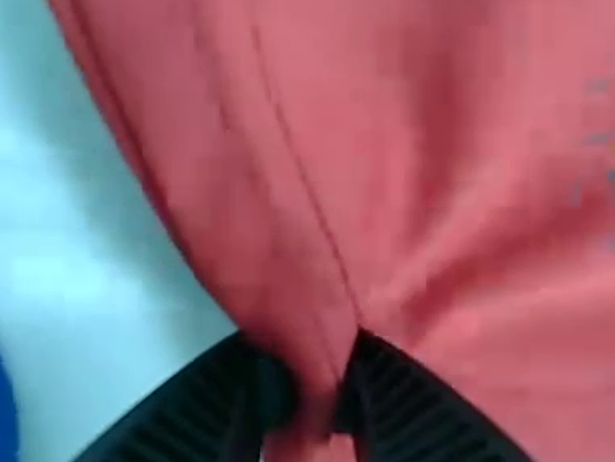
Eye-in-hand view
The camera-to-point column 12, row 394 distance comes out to 14.2cm.
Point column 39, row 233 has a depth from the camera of 12.5cm.
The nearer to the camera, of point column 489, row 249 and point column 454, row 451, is point column 454, row 451.
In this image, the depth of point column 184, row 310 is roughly 13.5cm.
